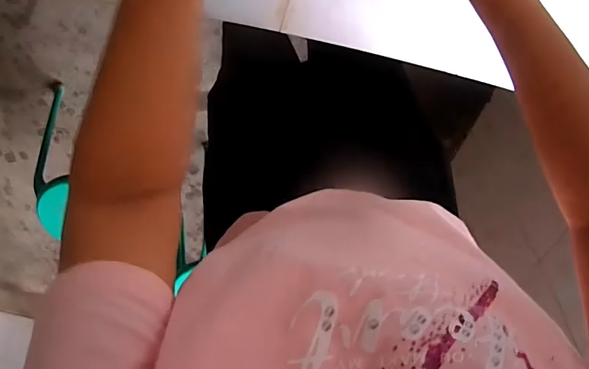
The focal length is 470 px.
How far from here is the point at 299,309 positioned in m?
0.230

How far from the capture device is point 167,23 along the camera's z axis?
0.240 m

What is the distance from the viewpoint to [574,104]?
256 mm

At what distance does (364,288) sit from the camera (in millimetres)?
238

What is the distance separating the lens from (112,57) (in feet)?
0.792
